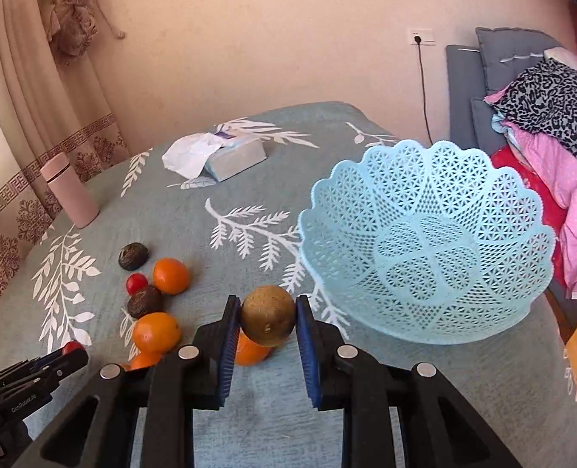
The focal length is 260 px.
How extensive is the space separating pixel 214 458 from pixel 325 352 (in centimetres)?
12.9

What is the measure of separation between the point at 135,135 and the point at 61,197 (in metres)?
0.801

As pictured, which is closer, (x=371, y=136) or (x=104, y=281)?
(x=104, y=281)

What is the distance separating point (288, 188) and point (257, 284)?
15.7cm

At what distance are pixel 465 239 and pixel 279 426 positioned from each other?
0.224 metres

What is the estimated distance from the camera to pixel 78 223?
415mm

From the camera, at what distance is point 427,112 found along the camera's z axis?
1181 millimetres

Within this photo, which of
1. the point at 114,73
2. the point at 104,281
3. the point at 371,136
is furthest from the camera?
the point at 114,73

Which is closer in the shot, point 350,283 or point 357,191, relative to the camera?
point 350,283

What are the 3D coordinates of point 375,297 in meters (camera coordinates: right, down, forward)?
(0.069, 0.050, 0.194)

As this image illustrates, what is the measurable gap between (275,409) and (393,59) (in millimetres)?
1392

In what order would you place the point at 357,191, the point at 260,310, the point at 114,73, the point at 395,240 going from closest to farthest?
the point at 260,310, the point at 395,240, the point at 357,191, the point at 114,73

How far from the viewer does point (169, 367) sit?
6.6cm

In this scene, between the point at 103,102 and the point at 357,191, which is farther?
the point at 103,102

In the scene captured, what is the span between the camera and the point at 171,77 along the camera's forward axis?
2.954 feet

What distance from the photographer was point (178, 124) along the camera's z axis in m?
1.037

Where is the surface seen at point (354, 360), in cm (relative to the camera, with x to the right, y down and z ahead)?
(2.2, 4.0, 7.4)

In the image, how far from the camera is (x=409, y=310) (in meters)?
0.180

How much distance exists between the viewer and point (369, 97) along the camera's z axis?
1.106m

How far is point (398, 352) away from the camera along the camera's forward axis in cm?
16.3

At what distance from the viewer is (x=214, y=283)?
25.0cm

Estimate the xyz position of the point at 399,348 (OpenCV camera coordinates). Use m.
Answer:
(0.082, 0.082, 0.164)

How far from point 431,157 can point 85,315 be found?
446 millimetres
